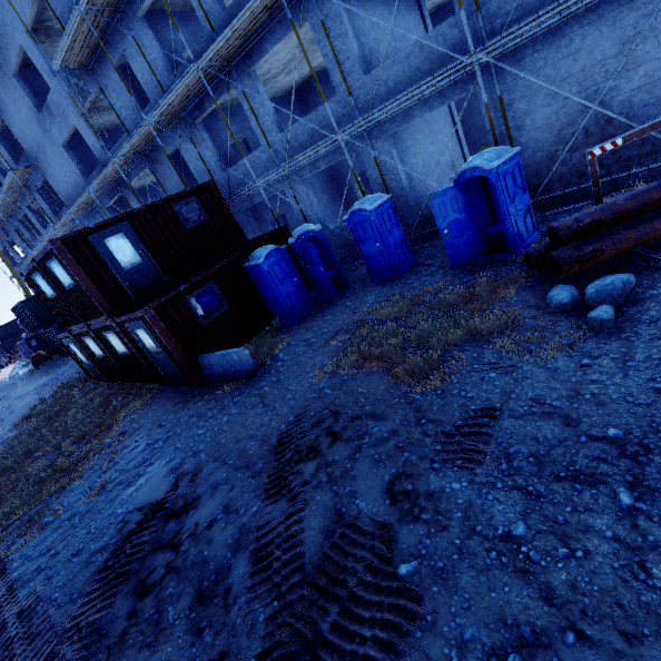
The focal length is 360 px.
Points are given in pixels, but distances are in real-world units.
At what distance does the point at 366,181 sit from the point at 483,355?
2250cm

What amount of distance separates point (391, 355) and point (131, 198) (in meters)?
21.0

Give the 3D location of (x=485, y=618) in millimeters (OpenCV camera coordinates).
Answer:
(1285, 2368, 2976)

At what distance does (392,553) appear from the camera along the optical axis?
3797 mm

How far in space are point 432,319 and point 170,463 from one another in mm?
6123

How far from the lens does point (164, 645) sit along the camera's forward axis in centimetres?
423

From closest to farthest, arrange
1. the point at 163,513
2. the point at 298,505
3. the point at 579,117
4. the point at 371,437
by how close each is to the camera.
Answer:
the point at 298,505, the point at 371,437, the point at 163,513, the point at 579,117

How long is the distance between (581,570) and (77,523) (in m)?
8.17

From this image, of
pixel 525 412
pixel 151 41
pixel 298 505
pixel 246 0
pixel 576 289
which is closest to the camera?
pixel 525 412

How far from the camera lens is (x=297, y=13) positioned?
10.6 meters

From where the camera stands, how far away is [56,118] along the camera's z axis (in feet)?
67.1

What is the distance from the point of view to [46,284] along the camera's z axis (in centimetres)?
1253

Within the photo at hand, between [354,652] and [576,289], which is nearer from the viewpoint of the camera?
[354,652]

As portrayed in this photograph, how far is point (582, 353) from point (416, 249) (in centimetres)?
805

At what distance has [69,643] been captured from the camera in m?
4.66

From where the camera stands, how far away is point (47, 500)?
836 centimetres

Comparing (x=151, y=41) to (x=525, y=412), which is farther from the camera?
(x=151, y=41)

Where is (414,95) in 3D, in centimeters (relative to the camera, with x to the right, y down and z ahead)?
(234, -654, 963)

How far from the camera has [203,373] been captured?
10367mm

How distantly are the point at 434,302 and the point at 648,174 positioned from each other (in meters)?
6.35

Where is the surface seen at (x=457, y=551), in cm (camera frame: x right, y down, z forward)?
(124, 213, 348)

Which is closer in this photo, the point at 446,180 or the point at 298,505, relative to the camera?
the point at 298,505

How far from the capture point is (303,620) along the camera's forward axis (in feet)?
12.0
